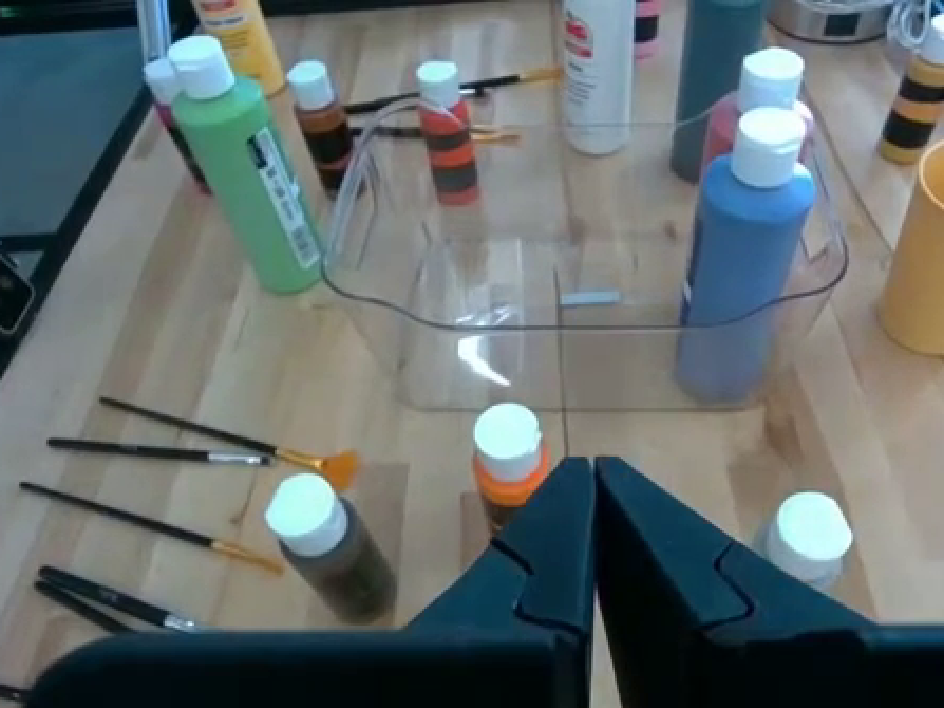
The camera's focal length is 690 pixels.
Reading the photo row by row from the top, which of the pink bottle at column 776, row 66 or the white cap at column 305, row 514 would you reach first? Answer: the pink bottle
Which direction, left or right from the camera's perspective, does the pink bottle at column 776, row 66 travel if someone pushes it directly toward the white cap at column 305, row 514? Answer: left
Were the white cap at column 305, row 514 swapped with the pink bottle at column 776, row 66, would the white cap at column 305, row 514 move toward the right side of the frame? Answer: yes
